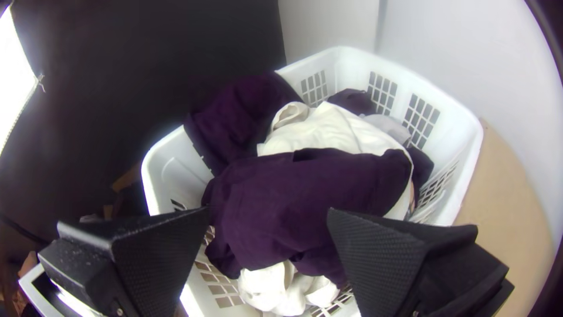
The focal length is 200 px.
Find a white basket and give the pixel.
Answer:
(458,123)

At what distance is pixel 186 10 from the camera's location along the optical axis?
56.4 cm

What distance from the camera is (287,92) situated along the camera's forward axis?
1.334 ft

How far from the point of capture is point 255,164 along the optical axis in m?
0.321

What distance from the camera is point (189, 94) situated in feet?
2.705

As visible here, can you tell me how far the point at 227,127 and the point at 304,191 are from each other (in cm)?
21.9

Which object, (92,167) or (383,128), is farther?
(92,167)

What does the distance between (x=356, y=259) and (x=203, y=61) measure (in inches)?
35.17

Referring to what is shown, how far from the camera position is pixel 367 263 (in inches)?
2.70

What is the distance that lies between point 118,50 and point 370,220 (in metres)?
0.828

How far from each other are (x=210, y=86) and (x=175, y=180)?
24.77 inches

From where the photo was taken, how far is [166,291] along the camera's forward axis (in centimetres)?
6.0

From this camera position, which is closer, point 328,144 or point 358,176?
point 358,176

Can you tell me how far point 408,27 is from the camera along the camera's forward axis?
1.244ft

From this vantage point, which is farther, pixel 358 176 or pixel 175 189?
pixel 175 189

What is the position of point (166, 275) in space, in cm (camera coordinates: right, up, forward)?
(-3.9, -4.4, 6.2)

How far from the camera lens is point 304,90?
45.5cm

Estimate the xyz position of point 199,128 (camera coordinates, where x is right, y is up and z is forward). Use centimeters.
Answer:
(-12.6, 6.4, 35.9)
